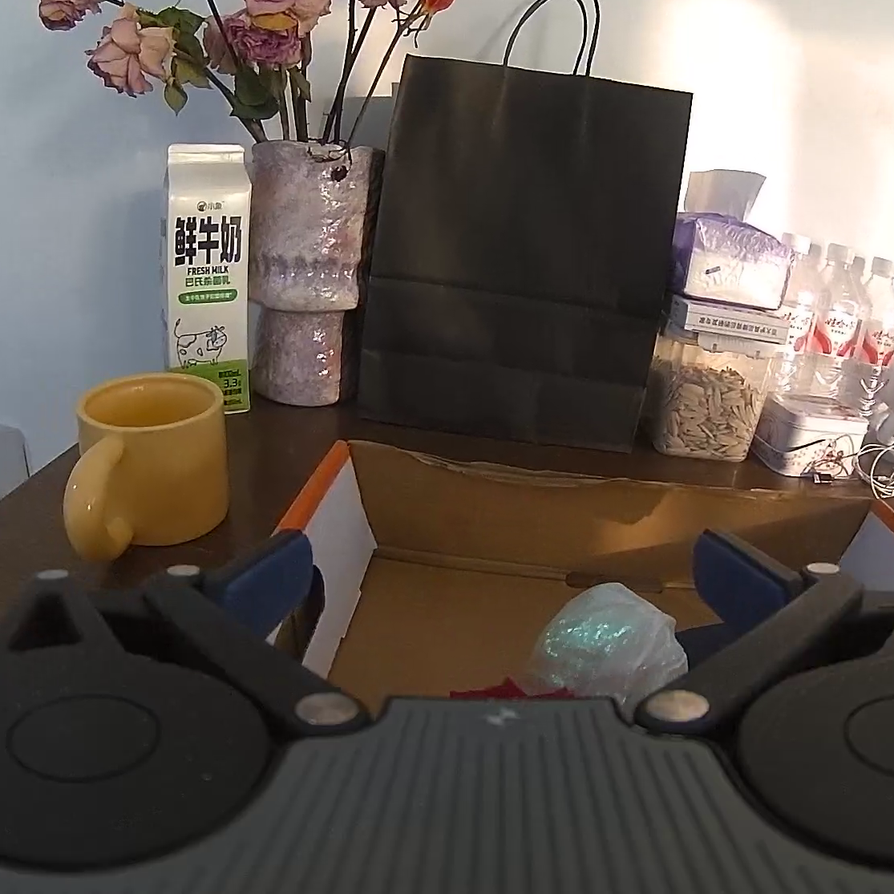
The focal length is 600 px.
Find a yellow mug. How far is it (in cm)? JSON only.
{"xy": [147, 460], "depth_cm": 27.7}
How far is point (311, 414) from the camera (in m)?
0.52
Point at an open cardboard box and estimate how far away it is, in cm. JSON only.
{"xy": [587, 494], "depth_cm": 32.0}
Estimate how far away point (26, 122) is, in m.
0.54
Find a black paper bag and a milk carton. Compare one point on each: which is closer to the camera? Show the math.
Black paper bag: pixel (519, 252), depth ≈ 49.4 cm
Milk carton: pixel (208, 278), depth ≈ 44.2 cm
Depths: 44.2 < 49.4
Answer: milk carton
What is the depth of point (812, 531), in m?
0.32
